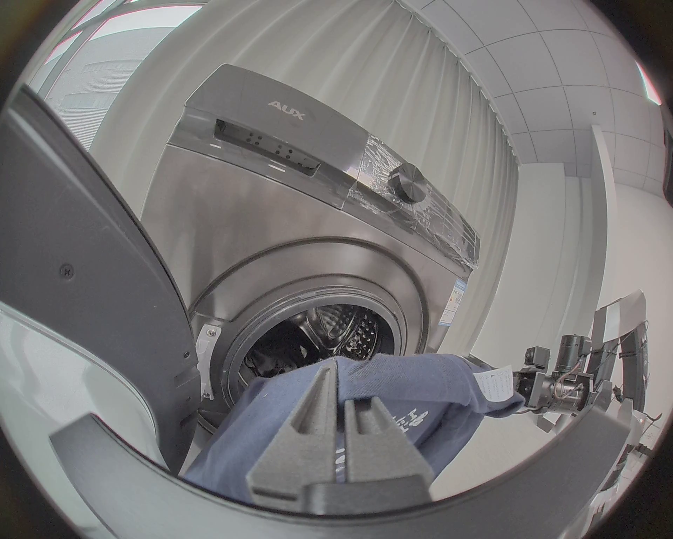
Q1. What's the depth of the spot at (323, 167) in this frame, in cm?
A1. 18.5 cm.

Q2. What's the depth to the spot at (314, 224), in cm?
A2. 20.4 cm.

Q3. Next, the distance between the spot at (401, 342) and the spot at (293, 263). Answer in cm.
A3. 25.6 cm.

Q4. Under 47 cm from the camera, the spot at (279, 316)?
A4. Yes.

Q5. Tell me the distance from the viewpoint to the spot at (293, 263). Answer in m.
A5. 0.211 m.

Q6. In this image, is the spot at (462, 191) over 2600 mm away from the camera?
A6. No.

